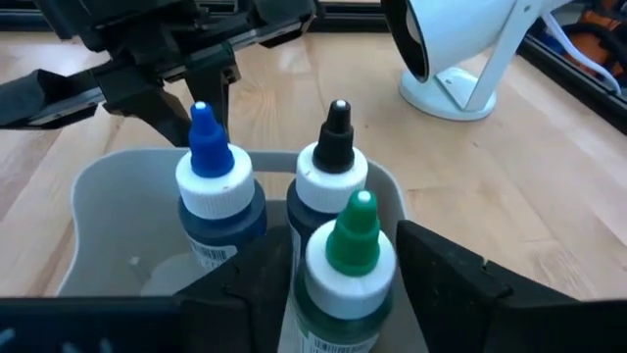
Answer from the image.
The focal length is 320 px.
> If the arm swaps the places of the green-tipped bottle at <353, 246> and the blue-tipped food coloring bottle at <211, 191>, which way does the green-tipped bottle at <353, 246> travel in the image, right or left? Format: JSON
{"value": "left"}
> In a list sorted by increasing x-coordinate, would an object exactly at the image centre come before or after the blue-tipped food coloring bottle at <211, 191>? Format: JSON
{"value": "after"}
